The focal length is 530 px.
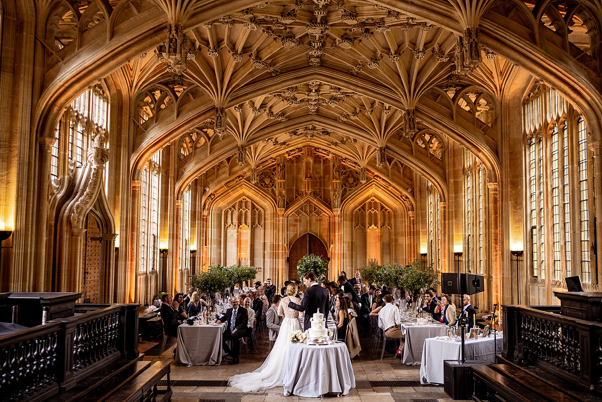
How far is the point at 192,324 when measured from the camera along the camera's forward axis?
9.29m

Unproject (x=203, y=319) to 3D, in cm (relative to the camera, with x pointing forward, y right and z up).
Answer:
(972, -180, -219)

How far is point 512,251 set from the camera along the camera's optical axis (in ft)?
40.6

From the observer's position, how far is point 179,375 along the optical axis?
835 centimetres

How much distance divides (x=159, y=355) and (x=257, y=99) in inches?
360

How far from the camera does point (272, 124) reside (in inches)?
730

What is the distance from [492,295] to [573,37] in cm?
631

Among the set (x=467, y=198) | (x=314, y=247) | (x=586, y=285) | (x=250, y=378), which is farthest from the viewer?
(x=314, y=247)

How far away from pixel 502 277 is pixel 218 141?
11.1 metres

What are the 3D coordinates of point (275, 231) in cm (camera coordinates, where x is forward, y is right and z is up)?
(2409, -117, -138)

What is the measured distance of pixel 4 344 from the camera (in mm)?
3688

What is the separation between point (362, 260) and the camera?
2405 cm

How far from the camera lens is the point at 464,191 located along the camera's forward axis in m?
17.4

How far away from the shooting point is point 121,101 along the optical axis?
1309 centimetres

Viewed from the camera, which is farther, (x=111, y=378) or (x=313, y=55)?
(x=313, y=55)

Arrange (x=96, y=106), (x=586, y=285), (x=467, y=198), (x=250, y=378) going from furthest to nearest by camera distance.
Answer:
(x=467, y=198) > (x=96, y=106) > (x=586, y=285) > (x=250, y=378)

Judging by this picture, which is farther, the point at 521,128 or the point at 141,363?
the point at 521,128

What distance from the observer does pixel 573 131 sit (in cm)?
995

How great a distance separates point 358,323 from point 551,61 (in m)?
8.76

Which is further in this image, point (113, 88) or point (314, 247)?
point (314, 247)

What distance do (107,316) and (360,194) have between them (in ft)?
61.9

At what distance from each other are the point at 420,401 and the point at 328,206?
17479 millimetres

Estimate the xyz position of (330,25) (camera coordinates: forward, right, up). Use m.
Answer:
(11.55, 0.66, 3.84)
